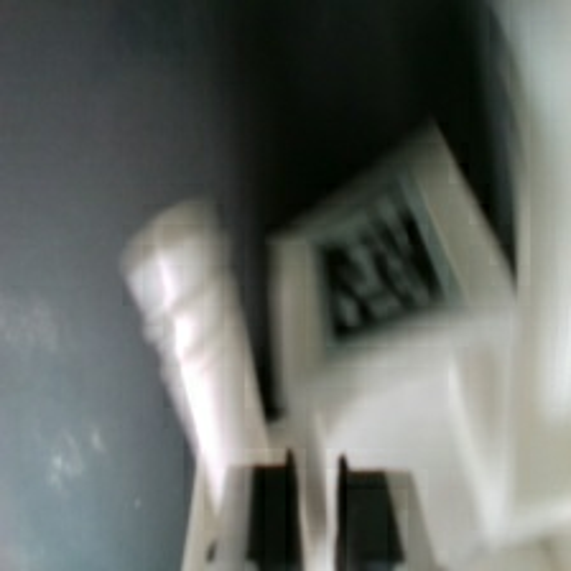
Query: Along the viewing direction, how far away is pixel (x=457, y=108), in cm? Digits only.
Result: 9.0
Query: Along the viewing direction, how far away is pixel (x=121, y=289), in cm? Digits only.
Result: 10.0
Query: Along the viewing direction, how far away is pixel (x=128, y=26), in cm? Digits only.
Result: 8.3
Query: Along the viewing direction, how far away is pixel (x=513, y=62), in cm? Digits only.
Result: 8.5
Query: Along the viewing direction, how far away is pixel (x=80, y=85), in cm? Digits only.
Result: 8.6
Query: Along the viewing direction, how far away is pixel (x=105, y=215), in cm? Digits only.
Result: 9.5
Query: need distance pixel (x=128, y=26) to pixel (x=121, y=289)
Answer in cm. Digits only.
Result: 3.6
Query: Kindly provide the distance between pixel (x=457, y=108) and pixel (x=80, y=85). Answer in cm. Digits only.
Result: 8.2
